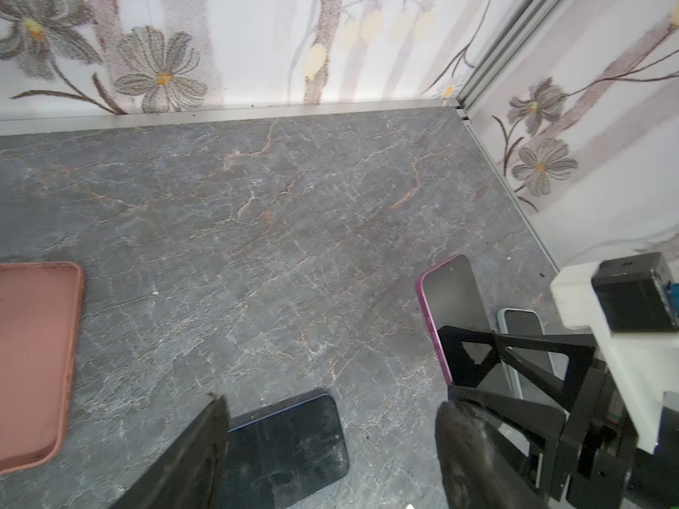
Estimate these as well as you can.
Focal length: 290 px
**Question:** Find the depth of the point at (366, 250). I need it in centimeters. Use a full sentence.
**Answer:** From the viewpoint of this photo, the point at (366, 250) is 38.4 centimeters away.

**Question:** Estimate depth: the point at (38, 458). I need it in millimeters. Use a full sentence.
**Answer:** The camera sees the point at (38, 458) at a depth of 207 millimeters.

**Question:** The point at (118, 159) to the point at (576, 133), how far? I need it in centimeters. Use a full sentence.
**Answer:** distance from the point at (118, 159) to the point at (576, 133) is roughly 70.8 centimeters

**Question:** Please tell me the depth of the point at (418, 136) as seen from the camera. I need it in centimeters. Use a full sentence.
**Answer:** From the viewpoint of this photo, the point at (418, 136) is 51.7 centimeters away.

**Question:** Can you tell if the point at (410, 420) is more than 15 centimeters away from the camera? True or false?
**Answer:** True.

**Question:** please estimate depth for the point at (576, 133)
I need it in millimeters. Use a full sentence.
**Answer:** The camera is separated from the point at (576, 133) by 515 millimeters.

